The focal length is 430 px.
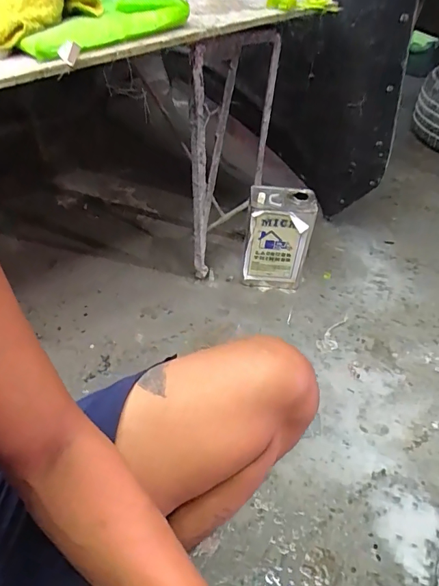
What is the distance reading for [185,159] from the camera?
1552 millimetres

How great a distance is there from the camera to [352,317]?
41.86 inches

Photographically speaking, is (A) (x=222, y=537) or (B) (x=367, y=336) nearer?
(A) (x=222, y=537)

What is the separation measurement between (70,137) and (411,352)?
4.610ft

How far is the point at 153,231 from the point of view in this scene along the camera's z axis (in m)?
1.276

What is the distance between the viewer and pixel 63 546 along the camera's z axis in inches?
13.48

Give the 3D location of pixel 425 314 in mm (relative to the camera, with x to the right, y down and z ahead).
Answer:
(520, 54, 1079)

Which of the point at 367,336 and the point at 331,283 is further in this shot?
the point at 331,283

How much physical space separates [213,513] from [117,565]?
0.129m

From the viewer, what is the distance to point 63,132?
1.624m

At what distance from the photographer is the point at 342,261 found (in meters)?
1.228

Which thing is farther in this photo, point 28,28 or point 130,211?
point 130,211

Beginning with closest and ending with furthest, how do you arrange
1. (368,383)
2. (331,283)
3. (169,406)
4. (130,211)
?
(169,406)
(368,383)
(331,283)
(130,211)

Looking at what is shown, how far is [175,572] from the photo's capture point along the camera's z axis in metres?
0.339

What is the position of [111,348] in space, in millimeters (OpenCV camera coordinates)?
(-242, 124, 960)

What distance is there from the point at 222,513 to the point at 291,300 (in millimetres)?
729

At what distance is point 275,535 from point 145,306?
578mm

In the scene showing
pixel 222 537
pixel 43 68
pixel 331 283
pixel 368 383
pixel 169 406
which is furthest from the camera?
pixel 331 283

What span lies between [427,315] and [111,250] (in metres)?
0.860

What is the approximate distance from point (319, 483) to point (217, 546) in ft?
0.688

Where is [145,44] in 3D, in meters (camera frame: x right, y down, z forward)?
(-0.121, -0.405, 0.696)

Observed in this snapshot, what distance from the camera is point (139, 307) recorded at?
1.058 metres

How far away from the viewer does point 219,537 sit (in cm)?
69.0
